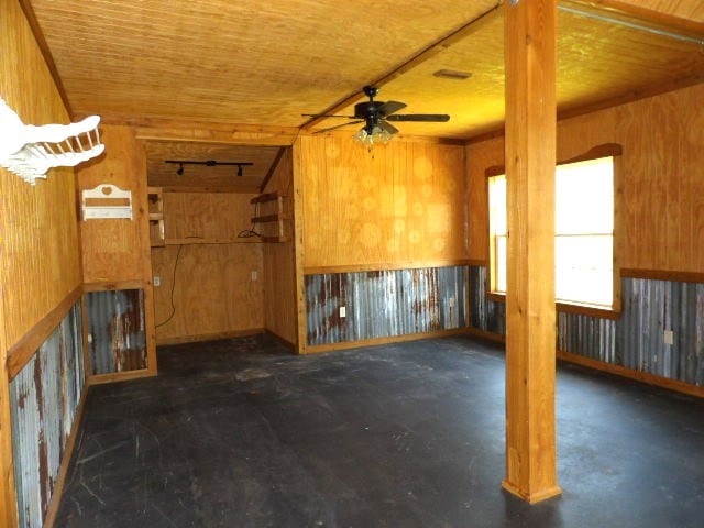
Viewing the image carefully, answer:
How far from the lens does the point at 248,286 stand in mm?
6969

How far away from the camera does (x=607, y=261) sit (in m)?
4.68

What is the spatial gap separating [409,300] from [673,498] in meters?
3.92

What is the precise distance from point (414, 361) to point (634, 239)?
94.2 inches

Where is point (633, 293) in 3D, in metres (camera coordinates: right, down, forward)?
(2.53, 0.26, 4.40)

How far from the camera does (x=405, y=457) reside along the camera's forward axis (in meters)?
2.98

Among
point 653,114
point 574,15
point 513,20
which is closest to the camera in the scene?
point 513,20

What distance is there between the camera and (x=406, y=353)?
18.1 feet

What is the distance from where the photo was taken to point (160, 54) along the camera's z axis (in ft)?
10.6

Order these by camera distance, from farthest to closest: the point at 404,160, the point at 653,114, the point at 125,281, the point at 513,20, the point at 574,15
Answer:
the point at 404,160 → the point at 125,281 → the point at 653,114 → the point at 574,15 → the point at 513,20

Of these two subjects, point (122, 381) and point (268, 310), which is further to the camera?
point (268, 310)

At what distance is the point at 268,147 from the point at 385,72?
2.45 metres

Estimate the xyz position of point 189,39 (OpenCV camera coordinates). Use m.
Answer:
(-1.00, -1.38, 3.00)

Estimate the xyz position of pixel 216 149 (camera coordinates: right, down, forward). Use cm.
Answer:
(-158, -134, 567)

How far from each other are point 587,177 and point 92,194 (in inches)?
194

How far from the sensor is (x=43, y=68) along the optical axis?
10.1ft

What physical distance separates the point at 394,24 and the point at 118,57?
73.3 inches

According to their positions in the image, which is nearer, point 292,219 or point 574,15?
point 574,15

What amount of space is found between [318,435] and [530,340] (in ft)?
5.53

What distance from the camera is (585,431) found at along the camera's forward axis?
10.7 feet

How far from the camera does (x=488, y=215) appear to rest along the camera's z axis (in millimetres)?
6098

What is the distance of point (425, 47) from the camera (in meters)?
3.26

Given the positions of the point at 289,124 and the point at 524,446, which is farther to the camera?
the point at 289,124
